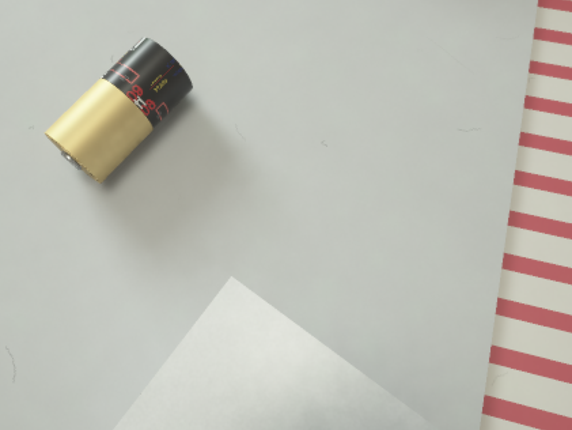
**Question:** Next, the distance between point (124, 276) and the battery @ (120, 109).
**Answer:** 2.3 inches

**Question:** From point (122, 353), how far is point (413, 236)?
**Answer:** 4.2 inches

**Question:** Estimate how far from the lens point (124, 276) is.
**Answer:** 7.7 inches

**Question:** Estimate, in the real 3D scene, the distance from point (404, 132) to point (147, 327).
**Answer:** 4.6 inches

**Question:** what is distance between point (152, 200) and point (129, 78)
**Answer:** 1.8 inches

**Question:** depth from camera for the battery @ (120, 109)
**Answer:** 7.5 inches

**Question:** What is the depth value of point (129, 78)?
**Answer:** 7.6 inches

